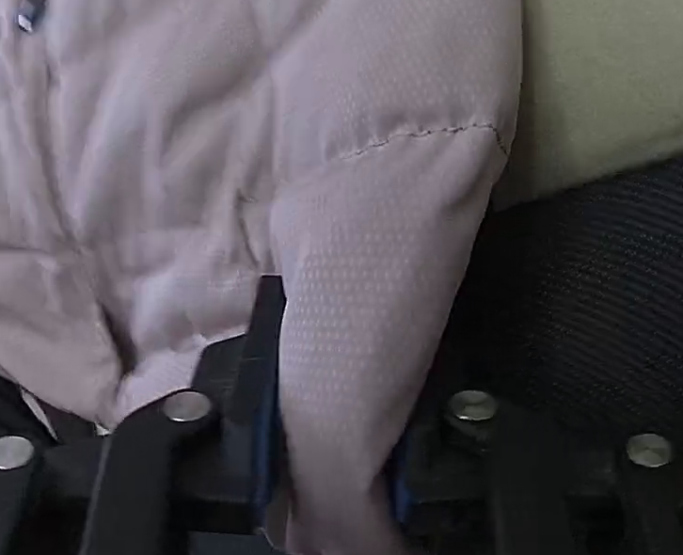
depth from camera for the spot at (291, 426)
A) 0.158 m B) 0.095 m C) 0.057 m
B) 0.095 m
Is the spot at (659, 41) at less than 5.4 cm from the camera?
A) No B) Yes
A) No
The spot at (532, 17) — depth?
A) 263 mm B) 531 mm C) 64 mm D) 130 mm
D) 130 mm
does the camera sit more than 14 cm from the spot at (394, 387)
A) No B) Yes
A) No
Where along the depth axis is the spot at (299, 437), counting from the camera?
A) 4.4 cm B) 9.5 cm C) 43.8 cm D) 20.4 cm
B) 9.5 cm
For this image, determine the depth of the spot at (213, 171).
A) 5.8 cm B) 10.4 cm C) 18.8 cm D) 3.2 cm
C) 18.8 cm
